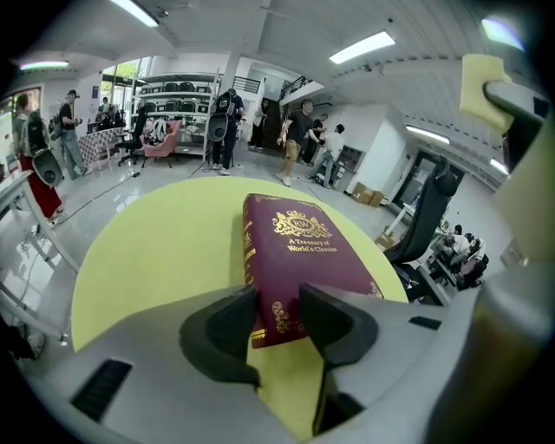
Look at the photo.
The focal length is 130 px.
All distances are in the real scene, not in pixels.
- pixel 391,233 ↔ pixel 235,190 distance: 2369 mm
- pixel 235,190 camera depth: 323 mm
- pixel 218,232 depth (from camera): 201 mm
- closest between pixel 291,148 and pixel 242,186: Pixel 242,186
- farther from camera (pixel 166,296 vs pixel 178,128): Pixel 178,128
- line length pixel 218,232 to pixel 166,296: 117 mm
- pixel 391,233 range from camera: 1681 mm
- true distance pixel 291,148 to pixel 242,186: 2302 mm
